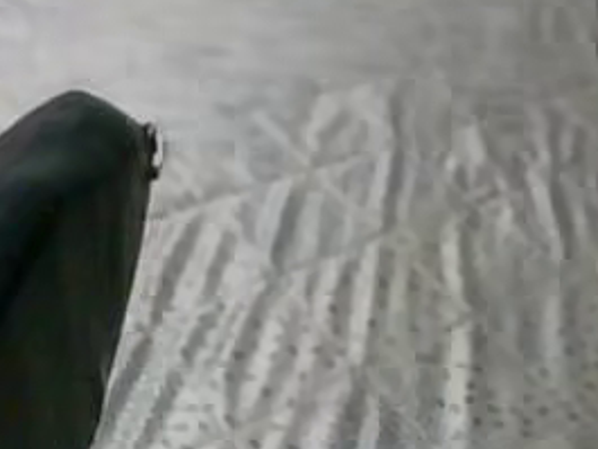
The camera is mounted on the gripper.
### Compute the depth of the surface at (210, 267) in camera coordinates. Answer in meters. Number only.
0.661

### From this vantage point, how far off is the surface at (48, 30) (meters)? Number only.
0.881

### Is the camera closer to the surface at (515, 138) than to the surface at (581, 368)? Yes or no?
No

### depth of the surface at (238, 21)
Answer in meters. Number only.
0.934

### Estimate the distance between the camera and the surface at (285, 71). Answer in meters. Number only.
0.871

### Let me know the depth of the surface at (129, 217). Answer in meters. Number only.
0.095

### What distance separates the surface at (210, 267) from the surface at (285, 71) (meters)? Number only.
0.277

